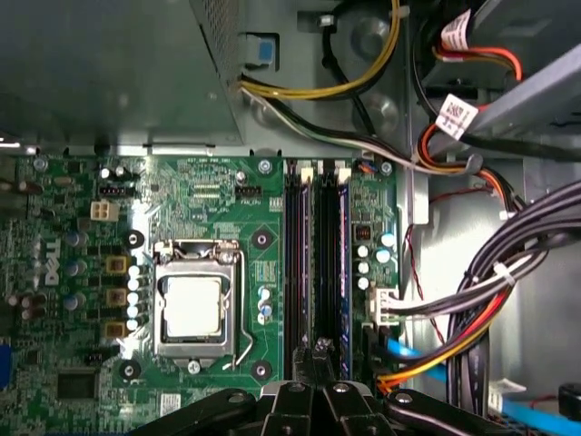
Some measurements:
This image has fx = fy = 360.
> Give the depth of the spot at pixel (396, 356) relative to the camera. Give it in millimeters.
173 mm
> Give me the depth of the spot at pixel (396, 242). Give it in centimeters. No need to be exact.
21 cm
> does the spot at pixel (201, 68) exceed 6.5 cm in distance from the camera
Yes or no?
yes
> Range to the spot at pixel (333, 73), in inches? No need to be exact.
9 in
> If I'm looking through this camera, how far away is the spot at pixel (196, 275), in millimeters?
204 mm
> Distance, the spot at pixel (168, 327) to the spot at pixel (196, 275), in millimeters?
33 mm
